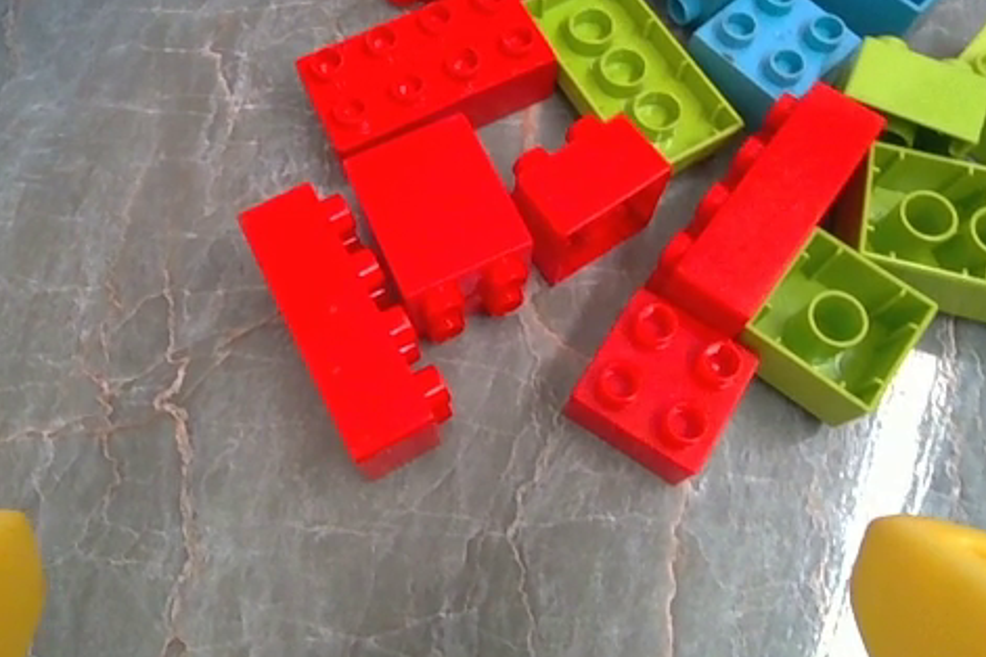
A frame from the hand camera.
The gripper's remaining advance to be level with the square red brick at pixel (664, 381) is 8.3 centimetres.
With respect to the gripper tips, the lateral displacement of the square red brick at pixel (664, 381) is 4.9 centimetres right.
Distance from the fingertips to the long red brick at pixel (344, 329): 9.1 centimetres.
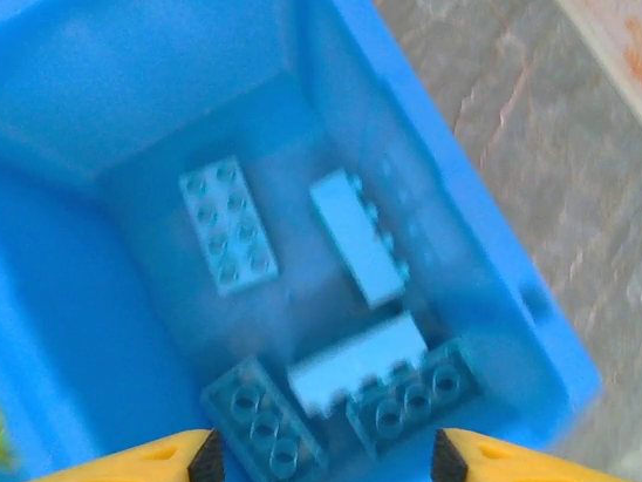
The gripper's remaining advance to be level with the blurred brick at pixel (357, 364) is 10.2 centimetres.
With respect to the gripper tips, the lateral displacement of the blurred brick at pixel (357, 364) is 1.4 centimetres right.
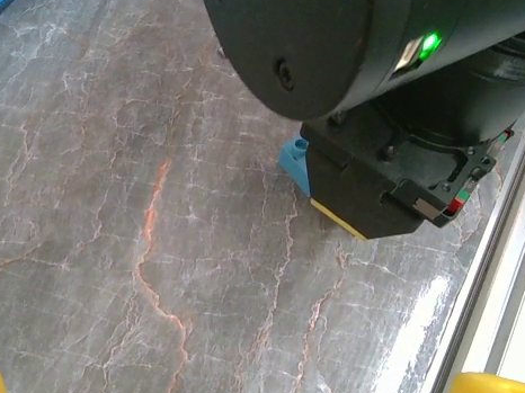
The gripper's remaining advance to be level with the light blue lego at pixel (294, 162) is 18.7 centimetres.
With respect to the gripper tips, the lateral displacement of the light blue lego at pixel (294, 162) is 4.1 centimetres right.
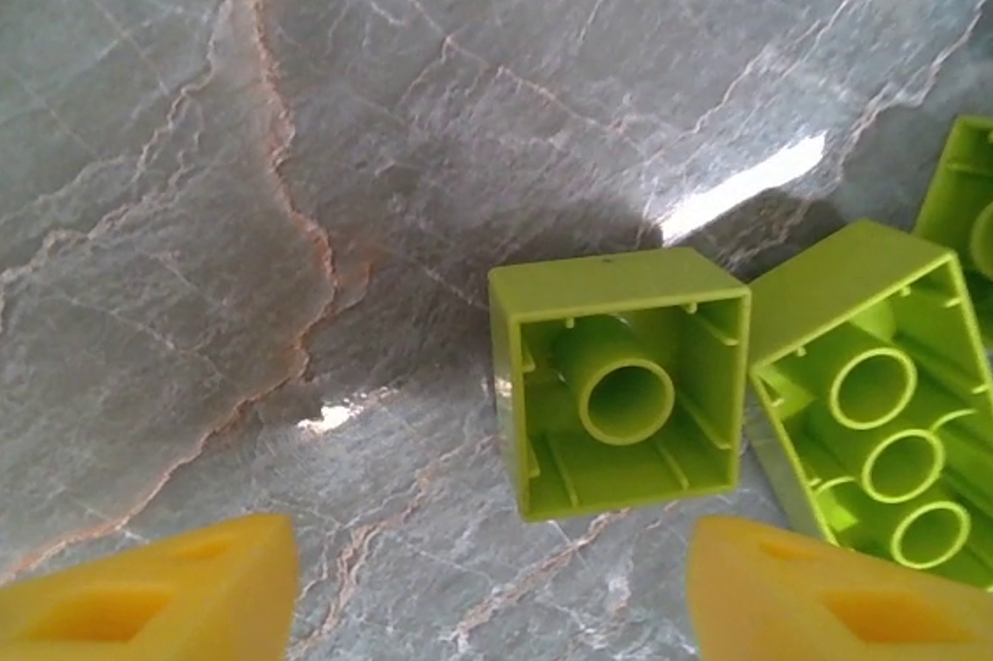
The gripper's remaining advance to be level with the longer lime brick at pixel (876, 404) is 1.5 centimetres.
With respect to the gripper tips, the lateral displacement of the square lime green brick at pixel (623, 386) is 1.9 centimetres right.
